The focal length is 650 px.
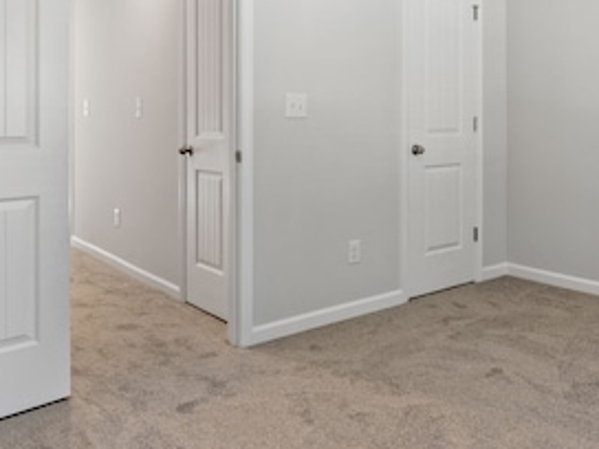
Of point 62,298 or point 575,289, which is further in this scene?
point 575,289

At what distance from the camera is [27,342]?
108 inches

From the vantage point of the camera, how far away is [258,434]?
2430 millimetres

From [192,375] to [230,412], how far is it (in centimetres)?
45

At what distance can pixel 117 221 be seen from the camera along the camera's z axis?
16.6 feet

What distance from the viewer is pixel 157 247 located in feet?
14.8

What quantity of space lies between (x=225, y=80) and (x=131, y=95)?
4.97 ft

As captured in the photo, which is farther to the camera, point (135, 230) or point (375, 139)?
point (135, 230)

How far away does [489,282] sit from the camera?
428 centimetres

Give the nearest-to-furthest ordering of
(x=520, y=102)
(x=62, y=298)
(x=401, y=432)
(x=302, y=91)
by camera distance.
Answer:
(x=401, y=432) < (x=62, y=298) < (x=302, y=91) < (x=520, y=102)

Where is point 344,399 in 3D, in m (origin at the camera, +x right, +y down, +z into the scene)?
(0.20, 0.67, 2.66)

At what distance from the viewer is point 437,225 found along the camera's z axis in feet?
13.4

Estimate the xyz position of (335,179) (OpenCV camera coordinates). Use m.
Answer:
(0.21, -0.25, 3.56)

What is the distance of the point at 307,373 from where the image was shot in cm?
296

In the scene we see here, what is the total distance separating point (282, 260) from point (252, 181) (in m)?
0.44

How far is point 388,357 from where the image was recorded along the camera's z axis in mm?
3064

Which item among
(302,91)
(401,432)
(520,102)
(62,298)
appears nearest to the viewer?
(401,432)

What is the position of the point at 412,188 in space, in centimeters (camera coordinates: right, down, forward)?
(70, -22, 391)

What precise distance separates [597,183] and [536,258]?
72 cm

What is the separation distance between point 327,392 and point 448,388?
19.2 inches

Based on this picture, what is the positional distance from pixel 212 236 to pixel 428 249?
4.25 ft

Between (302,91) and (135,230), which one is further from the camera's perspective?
(135,230)

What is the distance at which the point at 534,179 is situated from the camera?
164 inches
